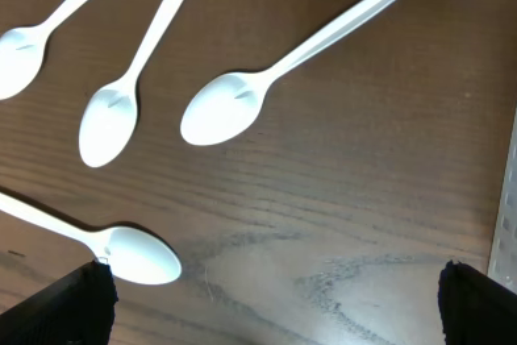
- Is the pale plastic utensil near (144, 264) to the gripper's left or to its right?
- Left.
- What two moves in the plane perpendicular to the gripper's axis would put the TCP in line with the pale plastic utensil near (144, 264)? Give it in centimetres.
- 8.7 centimeters to the left, 13.5 centimeters down.
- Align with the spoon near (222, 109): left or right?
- Left.
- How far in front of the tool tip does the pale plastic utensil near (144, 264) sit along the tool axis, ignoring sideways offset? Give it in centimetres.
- Approx. 15.2 centimeters.
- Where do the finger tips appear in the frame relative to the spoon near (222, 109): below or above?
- Below.
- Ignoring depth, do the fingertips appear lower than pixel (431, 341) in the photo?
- Nope.
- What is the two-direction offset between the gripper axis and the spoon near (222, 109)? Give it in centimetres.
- 3.1 centimeters to the left, 3.4 centimeters down.
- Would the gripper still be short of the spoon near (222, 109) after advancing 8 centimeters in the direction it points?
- Yep.
